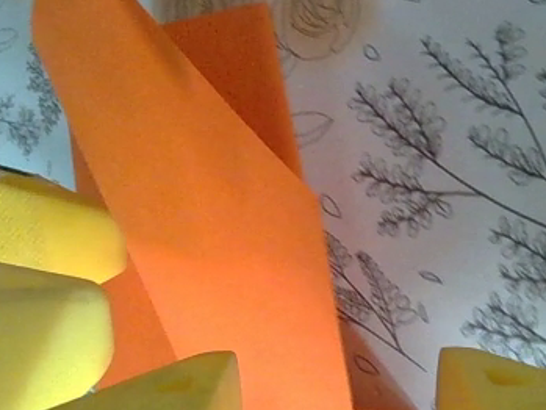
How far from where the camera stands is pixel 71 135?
0.215m

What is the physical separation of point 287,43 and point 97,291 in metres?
0.078

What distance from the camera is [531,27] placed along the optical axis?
11.0cm

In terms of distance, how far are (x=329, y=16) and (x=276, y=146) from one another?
3.4 cm

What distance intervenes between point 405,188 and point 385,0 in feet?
0.137

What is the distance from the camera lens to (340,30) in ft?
0.457

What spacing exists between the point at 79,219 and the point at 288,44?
0.069 metres

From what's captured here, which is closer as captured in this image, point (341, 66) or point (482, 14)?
point (482, 14)

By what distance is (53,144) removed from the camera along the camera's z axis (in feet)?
0.728

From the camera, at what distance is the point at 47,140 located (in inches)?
8.85

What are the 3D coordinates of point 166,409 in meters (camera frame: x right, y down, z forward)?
(-0.012, 0.024, 0.076)

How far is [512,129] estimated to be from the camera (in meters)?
0.114

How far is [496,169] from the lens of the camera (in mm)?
117

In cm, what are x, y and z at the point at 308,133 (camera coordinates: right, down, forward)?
(0.9, -1.7, 14.7)

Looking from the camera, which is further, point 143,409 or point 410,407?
point 410,407

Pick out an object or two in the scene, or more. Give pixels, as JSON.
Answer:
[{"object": "paper", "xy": [201, 208]}]

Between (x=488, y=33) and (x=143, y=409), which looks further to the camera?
(x=488, y=33)

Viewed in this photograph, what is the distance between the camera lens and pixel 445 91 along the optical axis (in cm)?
12.3
